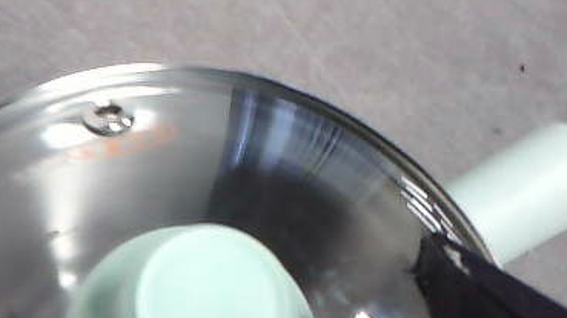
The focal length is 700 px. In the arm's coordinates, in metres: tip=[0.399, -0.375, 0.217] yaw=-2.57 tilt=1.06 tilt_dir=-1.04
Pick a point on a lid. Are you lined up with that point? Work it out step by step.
Lid: at (109, 155)
Going straight down, the gripper lands at: (203, 258)
Gap right in the picture ≈ -0.021 m
Gap up in the picture ≈ 0.042 m
Picture right, in the arm's axes = (cos(yaw), sin(yaw)) = (cos(-2.57), sin(-2.57)) = (-0.841, -0.541)
Picture up, in the arm's axes = (-sin(yaw), cos(yaw)) = (0.541, -0.841)
Move = gap right × picture right + gap up × picture up = -0.021 × (-0.841, -0.541) + 0.042 × (0.541, -0.841) = (0.040, -0.024) m
Target = tip + move = (0.399, -0.375) + (0.040, -0.024) = (0.439, -0.399) m
Length of the move = √(0.040² + (-0.024)²) = 0.047 m
Lined up (within 0.02 m)? 0.047 ≥ 0.02, so no
